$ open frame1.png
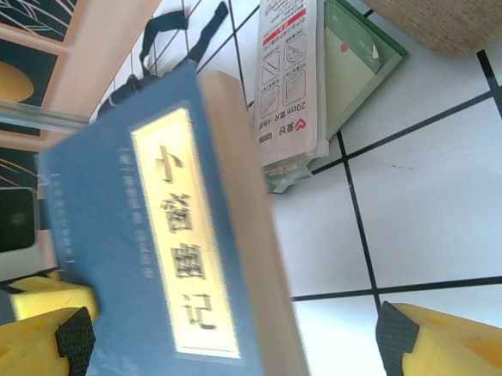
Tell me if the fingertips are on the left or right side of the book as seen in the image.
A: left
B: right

B

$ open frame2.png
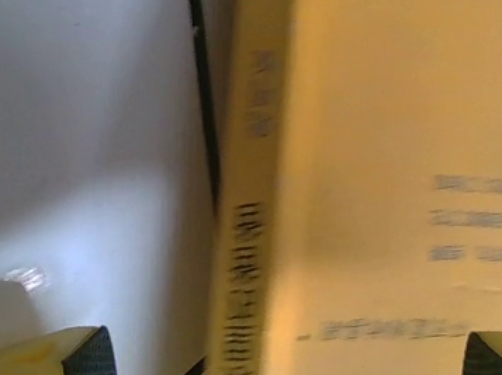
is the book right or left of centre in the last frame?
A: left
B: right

B

